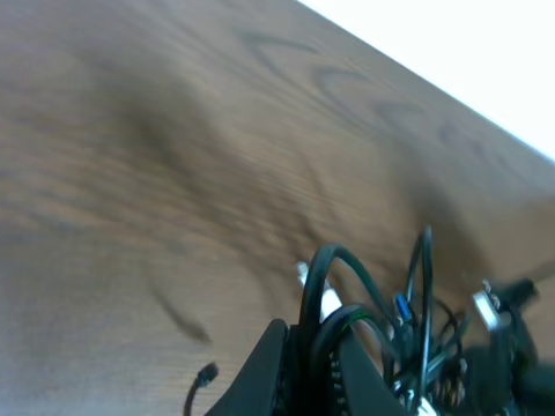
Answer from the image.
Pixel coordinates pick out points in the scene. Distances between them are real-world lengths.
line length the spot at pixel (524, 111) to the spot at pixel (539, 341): 400 millimeters
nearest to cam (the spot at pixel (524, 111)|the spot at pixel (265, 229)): The spot at pixel (265, 229)
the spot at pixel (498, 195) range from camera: 617 millimeters
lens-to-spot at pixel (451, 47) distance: 533 millimeters
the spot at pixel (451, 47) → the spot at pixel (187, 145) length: 424 millimeters
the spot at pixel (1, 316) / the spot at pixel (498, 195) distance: 672 millimeters
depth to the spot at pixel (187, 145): 351 millimeters
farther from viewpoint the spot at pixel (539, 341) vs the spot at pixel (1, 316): The spot at pixel (539, 341)
